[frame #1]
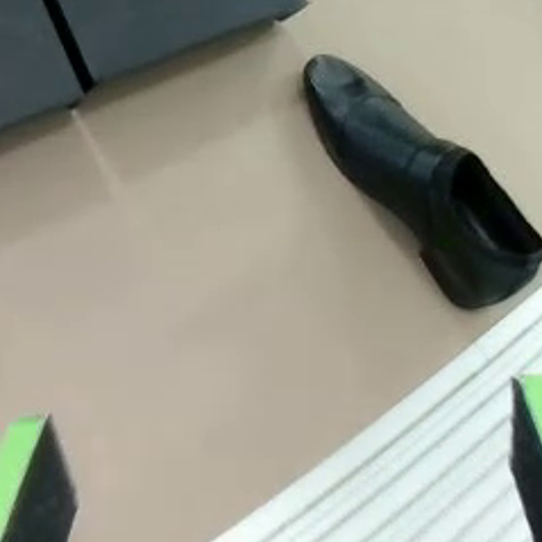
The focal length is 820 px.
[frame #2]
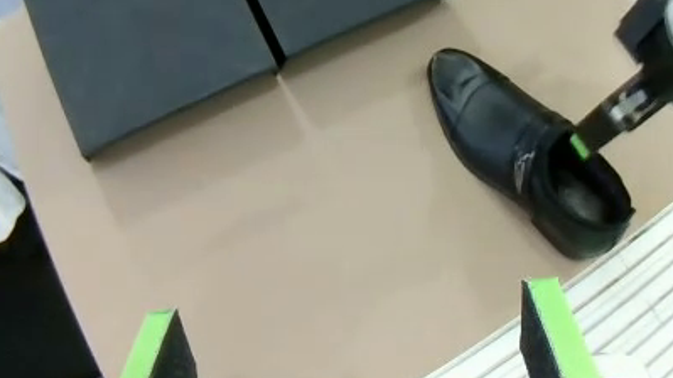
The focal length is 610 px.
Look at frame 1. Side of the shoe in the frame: right.
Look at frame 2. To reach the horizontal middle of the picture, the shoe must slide left.
